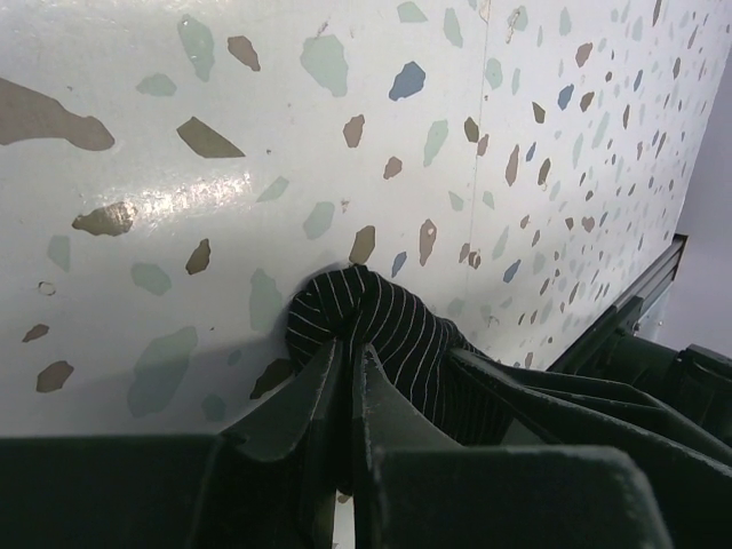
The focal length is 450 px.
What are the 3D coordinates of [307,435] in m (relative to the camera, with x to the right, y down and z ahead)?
(-0.011, 0.026, 0.074)

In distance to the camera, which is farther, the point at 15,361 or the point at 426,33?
the point at 426,33

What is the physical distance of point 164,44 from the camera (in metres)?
0.100

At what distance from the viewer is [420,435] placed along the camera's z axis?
0.075m

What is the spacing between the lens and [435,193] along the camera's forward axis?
0.621 ft

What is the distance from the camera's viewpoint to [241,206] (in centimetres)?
12.7

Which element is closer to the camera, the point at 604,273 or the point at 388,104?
the point at 388,104

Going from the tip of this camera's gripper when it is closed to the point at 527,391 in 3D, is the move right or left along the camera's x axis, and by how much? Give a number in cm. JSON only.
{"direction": "right", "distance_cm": 5.9}

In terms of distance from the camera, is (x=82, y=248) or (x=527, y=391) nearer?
(x=82, y=248)

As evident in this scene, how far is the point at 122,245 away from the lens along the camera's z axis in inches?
4.21

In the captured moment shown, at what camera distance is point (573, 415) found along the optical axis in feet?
0.432

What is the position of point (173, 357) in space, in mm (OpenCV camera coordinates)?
(-57, 22, 126)

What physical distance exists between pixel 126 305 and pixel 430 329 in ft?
0.329

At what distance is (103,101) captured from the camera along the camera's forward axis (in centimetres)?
9.5

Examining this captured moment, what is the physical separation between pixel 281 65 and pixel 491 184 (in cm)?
12.9

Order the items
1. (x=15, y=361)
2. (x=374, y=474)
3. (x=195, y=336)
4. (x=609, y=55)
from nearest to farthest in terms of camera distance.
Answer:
(x=374, y=474), (x=15, y=361), (x=195, y=336), (x=609, y=55)

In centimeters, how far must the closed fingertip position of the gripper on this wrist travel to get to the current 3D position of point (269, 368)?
2.9

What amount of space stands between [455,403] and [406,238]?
68 millimetres

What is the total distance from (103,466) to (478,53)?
193 mm

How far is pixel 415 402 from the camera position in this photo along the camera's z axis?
154 mm

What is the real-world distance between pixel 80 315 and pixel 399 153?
114mm

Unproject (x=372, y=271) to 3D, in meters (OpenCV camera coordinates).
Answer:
(0.000, -0.002, 0.164)

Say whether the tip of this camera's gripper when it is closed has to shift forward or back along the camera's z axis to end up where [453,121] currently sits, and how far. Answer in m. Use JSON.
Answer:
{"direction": "forward", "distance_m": 0.035}

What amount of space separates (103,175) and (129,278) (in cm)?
2.6

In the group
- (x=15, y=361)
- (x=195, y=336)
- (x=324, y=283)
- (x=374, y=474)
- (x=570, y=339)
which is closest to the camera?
(x=374, y=474)

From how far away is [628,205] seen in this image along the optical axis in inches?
15.81

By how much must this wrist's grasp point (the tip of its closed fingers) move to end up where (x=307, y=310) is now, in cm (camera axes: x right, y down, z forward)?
(-1.4, -1.4, 0.2)
